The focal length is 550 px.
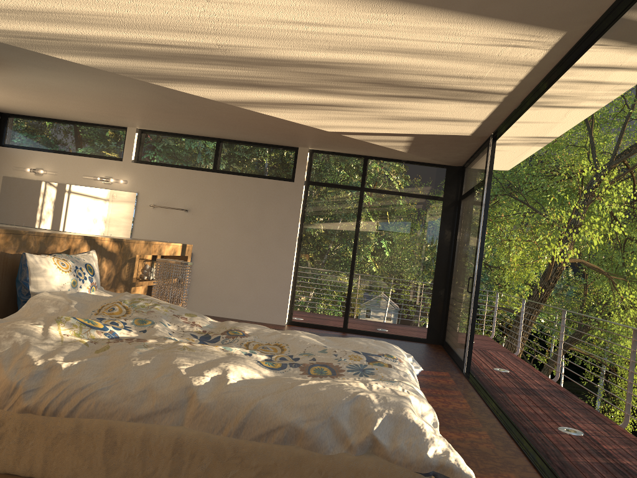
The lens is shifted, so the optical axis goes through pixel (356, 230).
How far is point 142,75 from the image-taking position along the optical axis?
11.9 feet

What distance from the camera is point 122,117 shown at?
6.45 metres

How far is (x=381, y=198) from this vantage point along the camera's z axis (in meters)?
7.70

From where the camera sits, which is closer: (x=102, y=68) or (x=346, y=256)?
(x=102, y=68)

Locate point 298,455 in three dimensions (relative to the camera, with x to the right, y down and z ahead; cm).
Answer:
(-17, 67, 163)

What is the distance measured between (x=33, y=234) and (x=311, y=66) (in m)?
1.89

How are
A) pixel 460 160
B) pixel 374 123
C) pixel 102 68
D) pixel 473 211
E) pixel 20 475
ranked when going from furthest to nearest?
1. pixel 460 160
2. pixel 473 211
3. pixel 374 123
4. pixel 102 68
5. pixel 20 475

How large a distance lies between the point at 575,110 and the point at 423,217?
307 centimetres

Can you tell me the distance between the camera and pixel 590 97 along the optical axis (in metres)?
4.50

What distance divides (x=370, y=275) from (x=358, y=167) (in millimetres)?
1520

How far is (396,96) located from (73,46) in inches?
87.8

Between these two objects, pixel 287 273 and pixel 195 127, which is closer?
pixel 195 127

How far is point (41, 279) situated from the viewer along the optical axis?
267 cm

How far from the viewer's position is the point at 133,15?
2745 mm

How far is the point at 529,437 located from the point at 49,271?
3.06 metres

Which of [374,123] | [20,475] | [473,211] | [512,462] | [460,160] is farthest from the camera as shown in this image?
[460,160]

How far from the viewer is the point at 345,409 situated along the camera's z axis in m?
1.72

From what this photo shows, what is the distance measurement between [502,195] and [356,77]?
30.8 feet

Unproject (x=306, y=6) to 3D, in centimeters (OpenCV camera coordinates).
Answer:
(-25, -110, 271)

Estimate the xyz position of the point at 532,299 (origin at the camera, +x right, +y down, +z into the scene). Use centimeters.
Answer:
(336, 131, 1052)

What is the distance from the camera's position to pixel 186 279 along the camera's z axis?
161 inches

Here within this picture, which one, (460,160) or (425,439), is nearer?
(425,439)

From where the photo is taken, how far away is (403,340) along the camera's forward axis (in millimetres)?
7579
